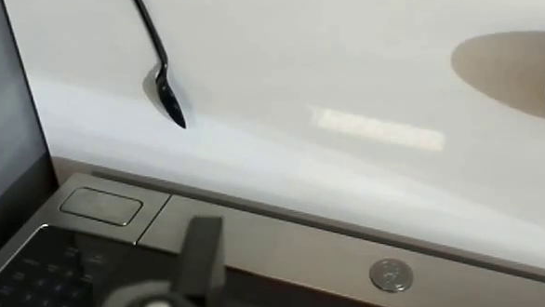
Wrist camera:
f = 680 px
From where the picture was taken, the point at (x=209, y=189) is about 24 in away.
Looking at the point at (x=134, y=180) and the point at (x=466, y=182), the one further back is the point at (x=134, y=180).
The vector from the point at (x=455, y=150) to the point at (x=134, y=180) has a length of 12 in.
